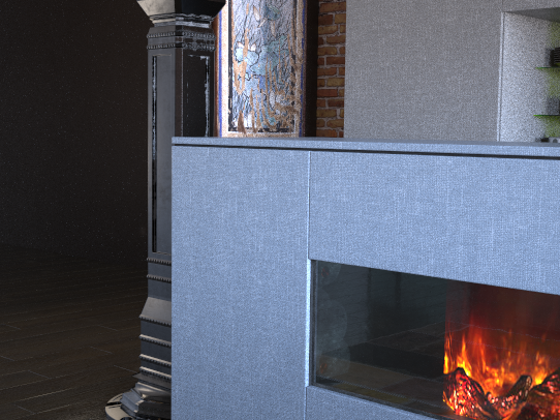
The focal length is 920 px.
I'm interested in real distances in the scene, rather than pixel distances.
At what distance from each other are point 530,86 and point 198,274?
271 cm

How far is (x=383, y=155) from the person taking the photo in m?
1.93

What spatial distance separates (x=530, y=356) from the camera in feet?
5.72

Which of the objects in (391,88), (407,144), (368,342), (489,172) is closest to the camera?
(489,172)

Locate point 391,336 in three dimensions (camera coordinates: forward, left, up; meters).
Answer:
(1.97, -0.24, -0.27)

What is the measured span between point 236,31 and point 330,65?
81 cm

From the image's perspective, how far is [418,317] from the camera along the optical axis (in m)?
1.92

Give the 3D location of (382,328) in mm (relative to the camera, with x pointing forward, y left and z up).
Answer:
(1983, -223, -256)

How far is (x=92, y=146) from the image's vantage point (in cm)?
588

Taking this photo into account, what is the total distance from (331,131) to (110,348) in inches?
109

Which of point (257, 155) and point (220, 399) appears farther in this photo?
point (220, 399)

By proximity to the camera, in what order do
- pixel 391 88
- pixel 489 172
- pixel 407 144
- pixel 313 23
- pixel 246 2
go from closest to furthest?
1. pixel 489 172
2. pixel 407 144
3. pixel 391 88
4. pixel 246 2
5. pixel 313 23

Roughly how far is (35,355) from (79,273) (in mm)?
1941

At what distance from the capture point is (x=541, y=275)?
1.70m

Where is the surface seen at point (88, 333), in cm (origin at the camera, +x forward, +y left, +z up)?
(383, 80, -52)

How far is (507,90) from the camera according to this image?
4.36 metres

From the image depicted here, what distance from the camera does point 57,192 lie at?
6.18m

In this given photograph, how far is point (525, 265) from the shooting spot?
5.64 ft

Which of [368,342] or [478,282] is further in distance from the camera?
[368,342]

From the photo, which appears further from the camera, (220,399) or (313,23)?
(313,23)

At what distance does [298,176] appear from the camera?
6.90 feet

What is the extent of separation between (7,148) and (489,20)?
374 cm

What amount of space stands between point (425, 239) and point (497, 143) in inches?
13.3
